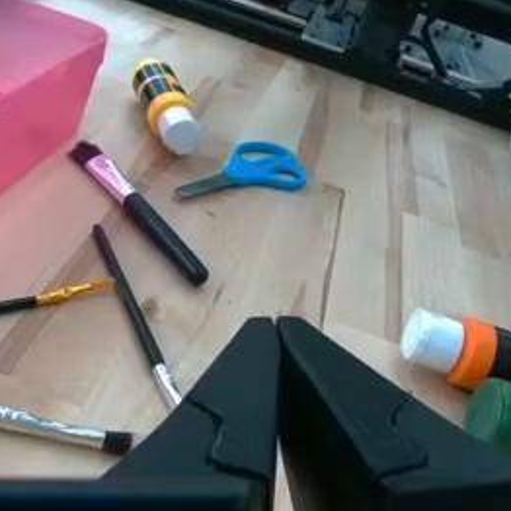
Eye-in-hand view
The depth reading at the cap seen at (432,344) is 304mm.
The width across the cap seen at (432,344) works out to 28mm.
